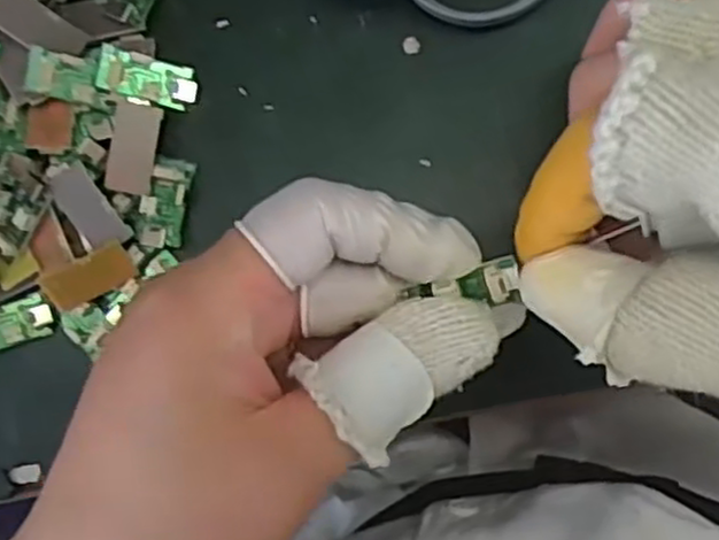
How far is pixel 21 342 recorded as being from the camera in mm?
295

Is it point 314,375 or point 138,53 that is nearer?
point 314,375

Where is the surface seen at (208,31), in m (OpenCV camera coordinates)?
(-0.052, -0.082, 0.295)

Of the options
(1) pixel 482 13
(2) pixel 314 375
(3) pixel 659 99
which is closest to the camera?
(3) pixel 659 99

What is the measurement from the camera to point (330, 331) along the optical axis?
0.218 m

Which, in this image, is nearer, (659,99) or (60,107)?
(659,99)

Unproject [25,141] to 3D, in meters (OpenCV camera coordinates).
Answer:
(-0.111, -0.042, 0.285)

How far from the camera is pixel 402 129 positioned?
0.286 m

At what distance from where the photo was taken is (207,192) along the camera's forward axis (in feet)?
0.961

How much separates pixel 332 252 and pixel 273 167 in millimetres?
94

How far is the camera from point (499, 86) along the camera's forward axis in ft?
0.935

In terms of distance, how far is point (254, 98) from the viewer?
0.961 feet

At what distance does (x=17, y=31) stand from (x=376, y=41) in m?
0.116

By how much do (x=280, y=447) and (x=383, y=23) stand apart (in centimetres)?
15.6

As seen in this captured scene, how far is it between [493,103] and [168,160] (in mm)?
112

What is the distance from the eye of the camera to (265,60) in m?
0.293

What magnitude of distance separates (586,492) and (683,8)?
15.6 centimetres

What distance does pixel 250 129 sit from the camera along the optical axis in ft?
0.957

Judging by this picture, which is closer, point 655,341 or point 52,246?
point 655,341

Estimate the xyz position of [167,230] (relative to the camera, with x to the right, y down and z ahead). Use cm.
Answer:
(-6.5, -1.3, 28.9)

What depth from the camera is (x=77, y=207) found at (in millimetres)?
285

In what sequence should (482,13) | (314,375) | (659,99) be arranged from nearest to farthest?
1. (659,99)
2. (314,375)
3. (482,13)

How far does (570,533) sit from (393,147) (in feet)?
0.447
